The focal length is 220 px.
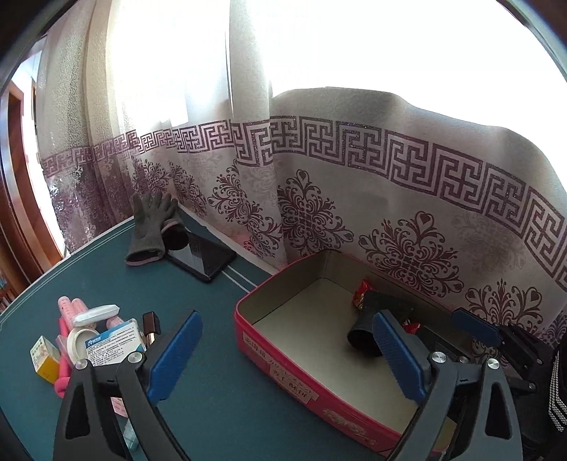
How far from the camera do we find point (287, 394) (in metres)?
0.195

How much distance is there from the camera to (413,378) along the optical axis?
0.063m

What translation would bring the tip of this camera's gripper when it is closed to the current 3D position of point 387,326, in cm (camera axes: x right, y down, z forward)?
(4.8, 0.2, -3.8)

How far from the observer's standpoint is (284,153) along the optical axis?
0.856 ft

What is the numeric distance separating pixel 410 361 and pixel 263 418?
7.09 inches

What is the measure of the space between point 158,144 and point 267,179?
0.475 meters

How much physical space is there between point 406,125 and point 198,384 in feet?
1.092

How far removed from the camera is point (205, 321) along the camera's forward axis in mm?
265

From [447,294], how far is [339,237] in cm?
16.4

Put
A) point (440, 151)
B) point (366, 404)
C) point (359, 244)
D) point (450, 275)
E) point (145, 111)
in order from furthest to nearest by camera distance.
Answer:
point (145, 111)
point (359, 244)
point (450, 275)
point (366, 404)
point (440, 151)

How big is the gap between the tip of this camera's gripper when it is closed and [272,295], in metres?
0.127

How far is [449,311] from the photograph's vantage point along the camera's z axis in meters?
0.214

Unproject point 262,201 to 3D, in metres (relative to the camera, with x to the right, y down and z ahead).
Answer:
(-0.029, -0.056, 0.251)

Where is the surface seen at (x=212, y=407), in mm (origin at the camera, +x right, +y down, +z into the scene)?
(-80, 167, 177)

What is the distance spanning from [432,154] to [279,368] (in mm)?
229

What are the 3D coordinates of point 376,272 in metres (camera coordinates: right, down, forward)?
(0.120, 0.031, 0.277)

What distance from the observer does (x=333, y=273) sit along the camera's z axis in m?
0.321

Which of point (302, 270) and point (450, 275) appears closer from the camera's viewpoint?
point (450, 275)

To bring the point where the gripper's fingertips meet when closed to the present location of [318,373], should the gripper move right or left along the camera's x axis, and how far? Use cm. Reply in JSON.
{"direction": "right", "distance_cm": 3.4}

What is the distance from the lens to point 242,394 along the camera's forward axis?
193 millimetres

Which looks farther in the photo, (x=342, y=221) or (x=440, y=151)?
(x=342, y=221)

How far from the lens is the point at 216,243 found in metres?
0.379

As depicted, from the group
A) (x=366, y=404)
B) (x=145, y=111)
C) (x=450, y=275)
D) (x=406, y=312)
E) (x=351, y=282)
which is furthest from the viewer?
(x=145, y=111)

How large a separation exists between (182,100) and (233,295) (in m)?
0.329

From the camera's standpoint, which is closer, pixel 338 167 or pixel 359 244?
pixel 338 167

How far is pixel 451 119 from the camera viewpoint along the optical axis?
0.114m

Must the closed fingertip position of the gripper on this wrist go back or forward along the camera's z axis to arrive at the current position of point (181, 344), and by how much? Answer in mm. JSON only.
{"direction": "back", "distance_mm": 45}
